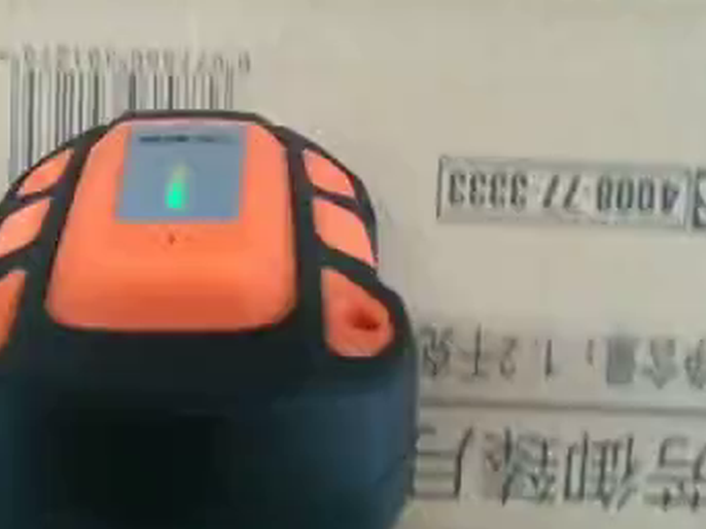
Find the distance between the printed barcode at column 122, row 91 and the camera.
Approximately 18.1 centimetres

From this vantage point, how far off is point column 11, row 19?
Approximately 17.8 centimetres

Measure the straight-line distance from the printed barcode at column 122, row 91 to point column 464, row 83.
Approximately 7.8 centimetres

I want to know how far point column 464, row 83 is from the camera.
Approximately 18.8 centimetres

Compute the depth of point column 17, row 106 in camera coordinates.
Approximately 17.9 centimetres

